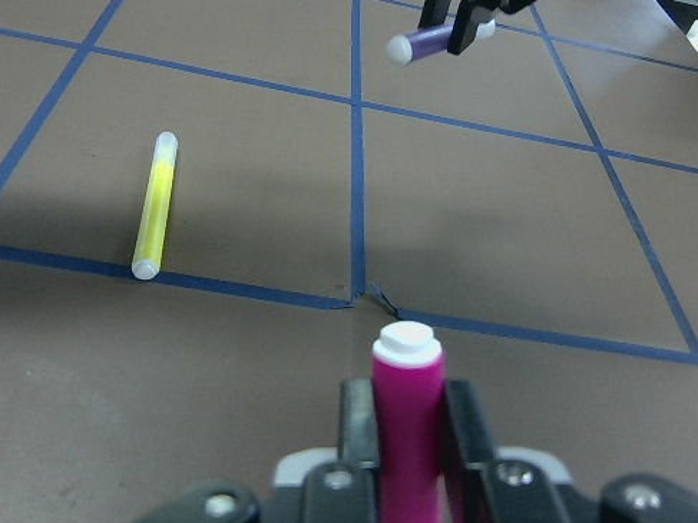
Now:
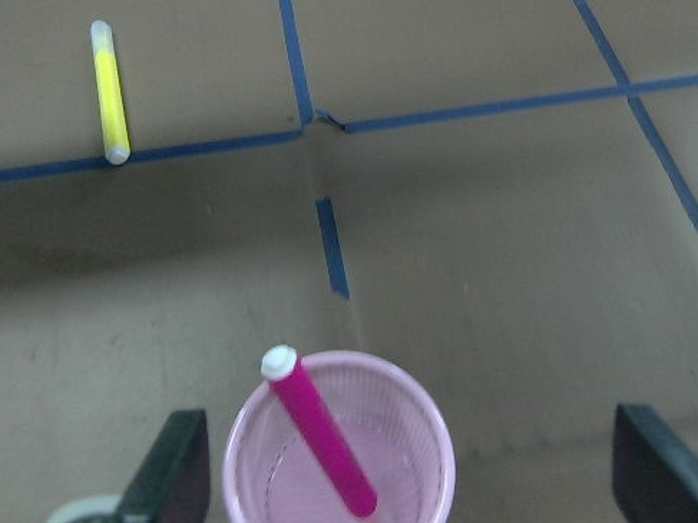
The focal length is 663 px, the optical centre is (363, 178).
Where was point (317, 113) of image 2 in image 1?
[370, 290]
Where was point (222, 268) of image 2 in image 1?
[225, 435]
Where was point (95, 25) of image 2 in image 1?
[163, 135]
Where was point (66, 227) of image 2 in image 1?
[59, 332]
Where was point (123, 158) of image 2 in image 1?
[151, 274]
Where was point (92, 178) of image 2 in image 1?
[108, 285]
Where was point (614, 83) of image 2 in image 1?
[686, 350]
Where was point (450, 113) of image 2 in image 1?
[511, 331]
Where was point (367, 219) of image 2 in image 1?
hidden
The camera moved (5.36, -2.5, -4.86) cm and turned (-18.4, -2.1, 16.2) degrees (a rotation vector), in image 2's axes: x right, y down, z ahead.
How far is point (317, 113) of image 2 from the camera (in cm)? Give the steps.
In image 1: (370, 290)
Lens distortion: small
Corrected for the turn = (370, 290) rotated by (18.4, 2.1, -16.2) degrees = (395, 68)
Disparity in x = 395 - 317 = 78 px
Pixels from centre = 395 - 363 = 32 px
Depth = (focal length * move right - pixels from centre * move ahead) / disparity = (663 * 5.36 - 32 * (-4.86)) / 78 = (3553.68 - (-155.52)) / 78 = 3709.2 / 78 = 47.6 cm
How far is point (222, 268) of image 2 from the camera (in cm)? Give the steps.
In image 1: (225, 435)
Lens distortion: small
Corrected for the turn = (225, 435) rotated by (18.4, 2.1, -16.2) degrees = (302, 234)
Disparity in x = 302 - 222 = 80 px
Pixels from centre = 302 - 363 = -61 px
Depth = (focal length * move right - pixels from centre * move ahead) / disparity = (663 * 5.36 - (-61) * (-4.86)) / 80 = (3553.68 - 296.46) / 80 = 3257.22 / 80 = 40.7 cm
